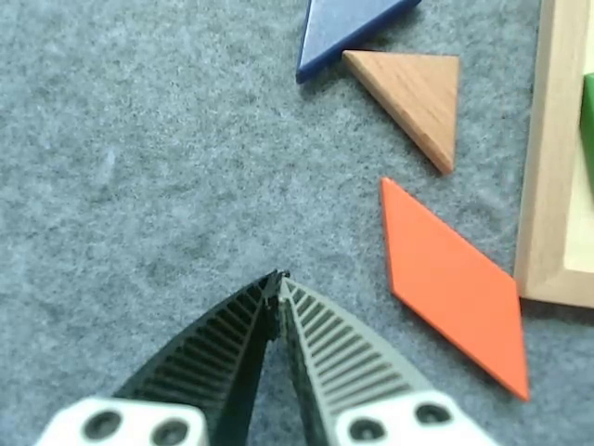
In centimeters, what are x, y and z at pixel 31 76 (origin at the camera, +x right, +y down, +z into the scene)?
(-8.9, -4.9, 13.9)

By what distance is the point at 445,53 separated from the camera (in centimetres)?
13.3

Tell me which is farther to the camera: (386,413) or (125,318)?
(125,318)

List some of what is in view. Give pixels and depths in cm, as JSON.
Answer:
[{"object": "orange parallelogram", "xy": [455, 283], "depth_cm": 12.0}, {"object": "tan triangle", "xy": [418, 93], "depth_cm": 12.4}]

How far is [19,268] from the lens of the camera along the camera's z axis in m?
0.136

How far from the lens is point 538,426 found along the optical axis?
12.6 centimetres

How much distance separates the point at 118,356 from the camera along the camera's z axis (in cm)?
13.3

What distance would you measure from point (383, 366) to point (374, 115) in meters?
0.079

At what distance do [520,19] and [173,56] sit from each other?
111 millimetres

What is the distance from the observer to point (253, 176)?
13.4 centimetres

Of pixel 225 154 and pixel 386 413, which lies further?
pixel 225 154

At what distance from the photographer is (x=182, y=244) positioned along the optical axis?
0.439ft

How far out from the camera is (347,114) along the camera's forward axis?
0.439ft

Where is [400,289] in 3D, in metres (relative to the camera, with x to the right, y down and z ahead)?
(0.030, 0.019, 0.121)

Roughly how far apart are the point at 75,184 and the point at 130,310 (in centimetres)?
4.5

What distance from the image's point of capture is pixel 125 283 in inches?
5.28

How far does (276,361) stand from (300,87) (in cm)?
8.7

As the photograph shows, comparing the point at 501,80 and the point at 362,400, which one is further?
the point at 501,80
